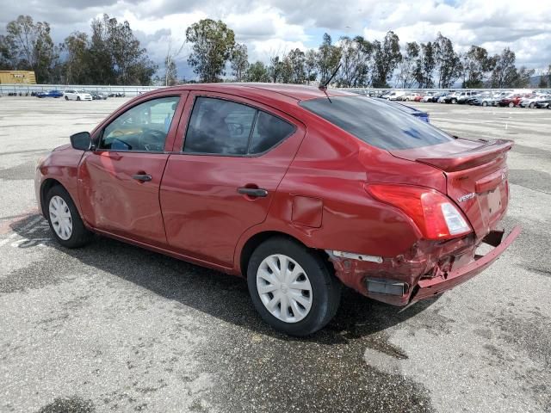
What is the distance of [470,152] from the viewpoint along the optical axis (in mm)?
3088

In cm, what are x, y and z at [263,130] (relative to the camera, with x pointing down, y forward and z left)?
(-53, 330, 9)

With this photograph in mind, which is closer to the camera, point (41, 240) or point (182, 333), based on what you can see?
point (182, 333)

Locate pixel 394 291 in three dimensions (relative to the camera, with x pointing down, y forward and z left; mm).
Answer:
(498, 2770, -700)

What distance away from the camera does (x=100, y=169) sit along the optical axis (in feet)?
13.9

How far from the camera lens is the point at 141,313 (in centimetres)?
360

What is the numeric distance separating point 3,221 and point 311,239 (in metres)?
4.78

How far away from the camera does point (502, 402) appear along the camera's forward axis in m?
2.61

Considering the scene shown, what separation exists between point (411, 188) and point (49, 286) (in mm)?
3146

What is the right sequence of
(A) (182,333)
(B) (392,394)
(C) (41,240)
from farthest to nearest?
(C) (41,240)
(A) (182,333)
(B) (392,394)

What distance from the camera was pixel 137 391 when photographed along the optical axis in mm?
2693

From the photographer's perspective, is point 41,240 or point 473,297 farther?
point 41,240

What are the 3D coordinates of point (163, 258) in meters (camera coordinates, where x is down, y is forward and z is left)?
(0.52, 4.70, 1.12)

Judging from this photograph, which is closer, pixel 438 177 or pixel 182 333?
pixel 438 177

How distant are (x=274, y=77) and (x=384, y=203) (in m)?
73.1

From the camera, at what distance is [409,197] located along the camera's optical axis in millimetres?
2672

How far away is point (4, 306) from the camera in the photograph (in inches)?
146

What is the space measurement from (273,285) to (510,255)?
9.79 feet

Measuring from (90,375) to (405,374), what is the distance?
1.90m

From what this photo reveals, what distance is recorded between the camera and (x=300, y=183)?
117 inches

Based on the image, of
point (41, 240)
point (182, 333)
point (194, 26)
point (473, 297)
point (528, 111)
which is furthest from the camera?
point (194, 26)

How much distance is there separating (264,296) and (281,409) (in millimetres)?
900

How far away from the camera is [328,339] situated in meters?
3.24
